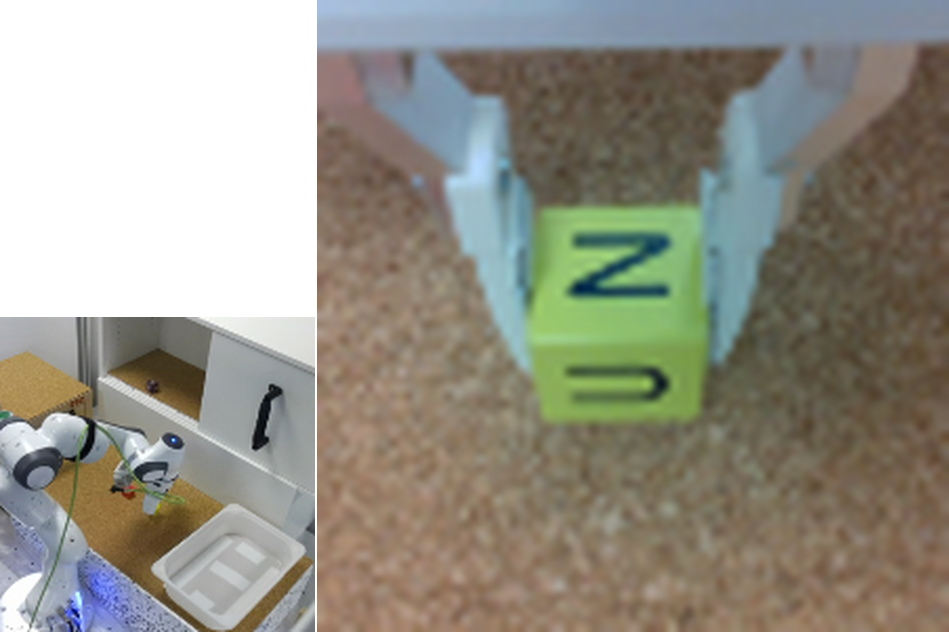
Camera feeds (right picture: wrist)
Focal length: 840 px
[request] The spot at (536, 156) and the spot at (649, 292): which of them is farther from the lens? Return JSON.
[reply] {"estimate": "spot at (536, 156)"}
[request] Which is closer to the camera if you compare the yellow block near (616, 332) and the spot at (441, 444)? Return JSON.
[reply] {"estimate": "yellow block near (616, 332)"}
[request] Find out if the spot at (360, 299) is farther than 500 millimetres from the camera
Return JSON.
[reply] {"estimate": false}
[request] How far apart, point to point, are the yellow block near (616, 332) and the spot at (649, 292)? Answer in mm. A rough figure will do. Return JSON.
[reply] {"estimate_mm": 11}
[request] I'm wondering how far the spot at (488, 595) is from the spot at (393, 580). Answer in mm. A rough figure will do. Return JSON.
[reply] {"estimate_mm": 23}
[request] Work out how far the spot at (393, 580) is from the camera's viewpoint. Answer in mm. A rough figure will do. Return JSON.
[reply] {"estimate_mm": 192}
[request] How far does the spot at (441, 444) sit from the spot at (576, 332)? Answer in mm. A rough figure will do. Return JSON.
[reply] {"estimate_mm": 57}
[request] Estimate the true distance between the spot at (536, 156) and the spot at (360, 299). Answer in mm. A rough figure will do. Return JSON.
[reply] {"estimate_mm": 62}
